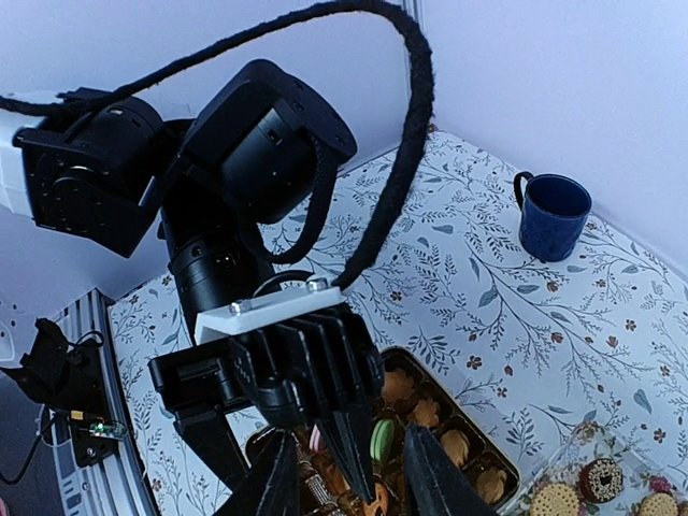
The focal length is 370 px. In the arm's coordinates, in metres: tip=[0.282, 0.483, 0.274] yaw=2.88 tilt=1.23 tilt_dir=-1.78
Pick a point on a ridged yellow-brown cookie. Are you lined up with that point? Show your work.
Ridged yellow-brown cookie: at (557, 499)
Spot straight below the gripper: (379, 486)
Error right in the picture ≈ 0.146 m
Error up in the picture ≈ -0.017 m
Picture right, in the arm's axes = (cos(yaw), sin(yaw)) = (cos(2.88), sin(2.88)) = (-0.966, 0.259)
Picture up, in the arm's axes = (-sin(yaw), cos(yaw)) = (-0.259, -0.966)
Move = error right × picture right + error up × picture up = 0.146 × (-0.966, 0.259) + (-0.017) × (-0.259, -0.966) = (-0.137, 0.054) m
Goal = tip + move = (0.282, 0.483) + (-0.137, 0.054) = (0.145, 0.537) m
Length of the move = √((-0.137)² + 0.054²) = 0.147 m
Lined up (within 0.02 m)? 0.147 ≥ 0.02, so no
